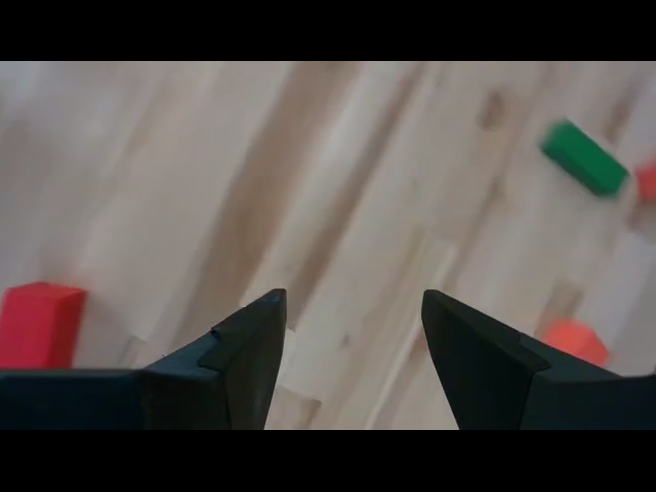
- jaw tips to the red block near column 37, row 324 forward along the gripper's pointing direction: 2.3 inches
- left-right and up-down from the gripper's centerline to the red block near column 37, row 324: 6.7 inches to the left; 1.8 inches down
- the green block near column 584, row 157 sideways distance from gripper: 7.5 inches to the right
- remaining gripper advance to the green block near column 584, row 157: 6.8 inches
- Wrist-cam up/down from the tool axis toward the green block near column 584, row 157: up
